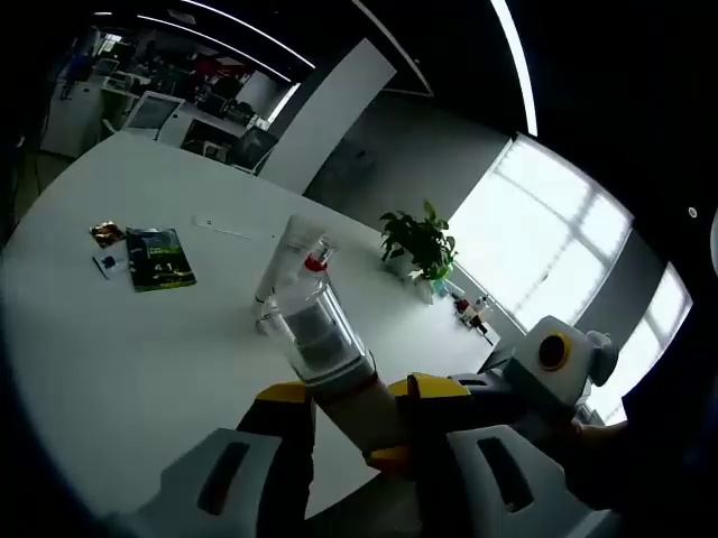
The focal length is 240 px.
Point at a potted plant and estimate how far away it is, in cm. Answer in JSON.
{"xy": [412, 240], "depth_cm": 104.1}
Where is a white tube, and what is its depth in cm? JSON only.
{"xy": [300, 235], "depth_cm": 32.3}
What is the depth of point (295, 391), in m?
0.090
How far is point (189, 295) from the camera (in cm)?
29.4
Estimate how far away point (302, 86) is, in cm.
240.4
